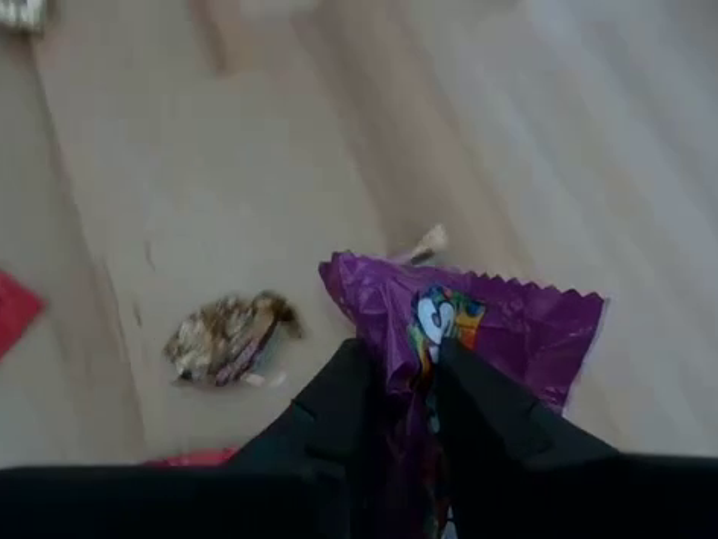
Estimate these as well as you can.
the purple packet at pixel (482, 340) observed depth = 0.109 m
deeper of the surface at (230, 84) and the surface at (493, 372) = the surface at (230, 84)
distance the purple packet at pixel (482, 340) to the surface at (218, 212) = 0.128 m
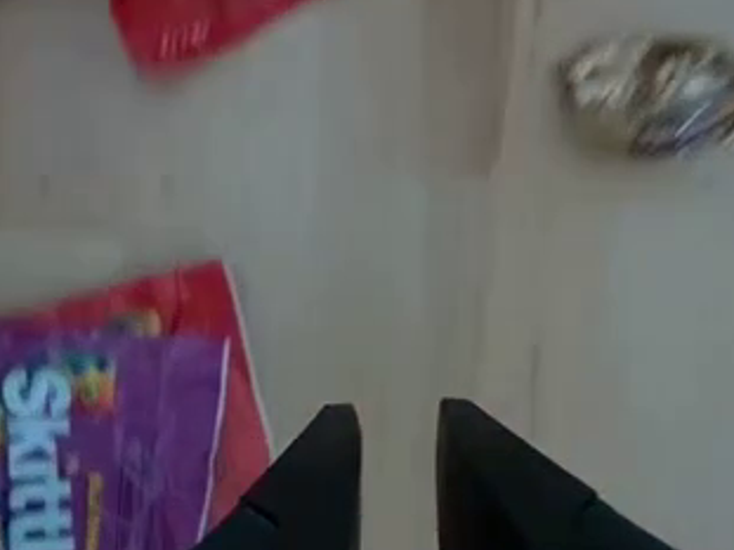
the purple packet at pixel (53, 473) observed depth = 0.167 m
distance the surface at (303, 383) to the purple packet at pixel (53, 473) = 0.062 m
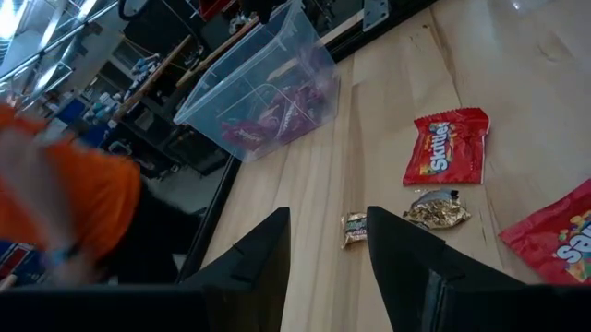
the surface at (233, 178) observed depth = 0.560 m
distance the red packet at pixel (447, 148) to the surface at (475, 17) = 0.230 m
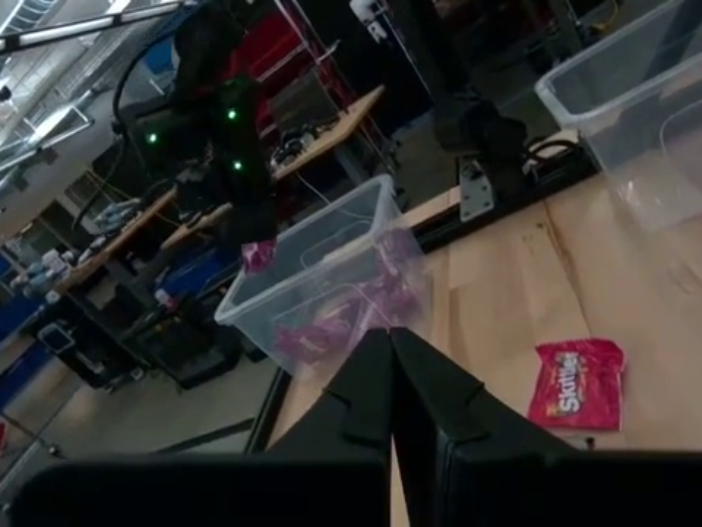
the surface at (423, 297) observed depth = 0.584 m
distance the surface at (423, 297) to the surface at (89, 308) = 3.815 m
